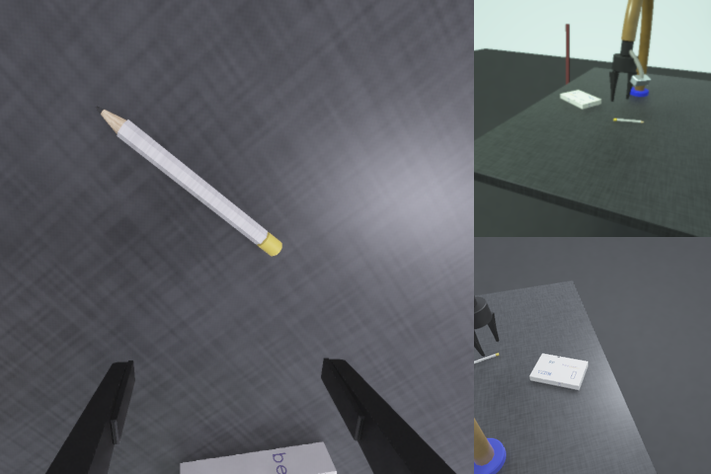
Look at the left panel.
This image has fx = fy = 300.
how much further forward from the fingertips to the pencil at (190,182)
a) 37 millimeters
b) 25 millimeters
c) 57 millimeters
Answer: c
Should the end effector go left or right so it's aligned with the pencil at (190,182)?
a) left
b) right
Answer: a
